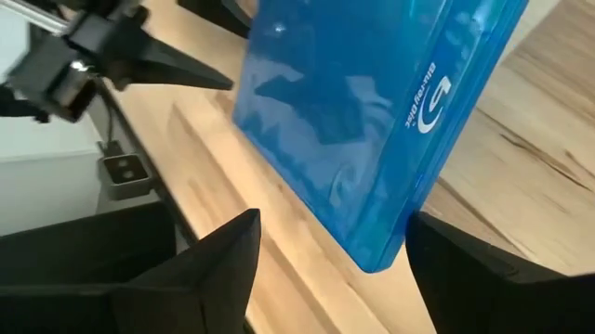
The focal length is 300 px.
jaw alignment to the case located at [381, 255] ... right by 1.8 centimeters and down by 1.1 centimeters
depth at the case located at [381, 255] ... 10.7 centimeters
